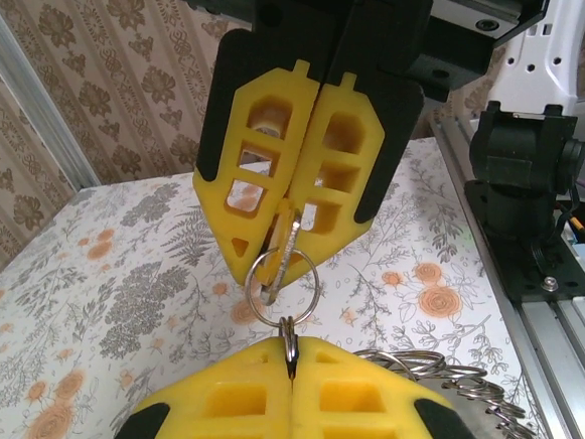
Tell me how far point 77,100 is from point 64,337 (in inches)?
19.45

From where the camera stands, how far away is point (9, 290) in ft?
1.89

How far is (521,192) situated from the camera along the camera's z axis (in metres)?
0.38

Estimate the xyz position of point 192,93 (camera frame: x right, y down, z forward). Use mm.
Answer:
(-184, -232, 713)

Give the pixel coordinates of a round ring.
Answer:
[283,284]

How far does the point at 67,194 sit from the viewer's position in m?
0.83

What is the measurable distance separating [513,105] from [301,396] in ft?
1.19

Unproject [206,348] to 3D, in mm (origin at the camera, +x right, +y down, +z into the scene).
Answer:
(-90, 135, 410)

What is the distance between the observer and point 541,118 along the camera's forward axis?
0.33 m

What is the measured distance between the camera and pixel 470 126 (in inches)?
25.30

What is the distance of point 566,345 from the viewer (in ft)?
1.09

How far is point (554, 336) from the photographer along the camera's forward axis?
0.34m

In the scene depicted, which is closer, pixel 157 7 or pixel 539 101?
pixel 539 101

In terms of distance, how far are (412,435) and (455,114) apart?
71.0 cm

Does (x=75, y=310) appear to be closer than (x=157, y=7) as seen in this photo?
Yes

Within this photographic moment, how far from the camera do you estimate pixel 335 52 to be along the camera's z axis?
0.10m

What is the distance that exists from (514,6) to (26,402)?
51.8 centimetres
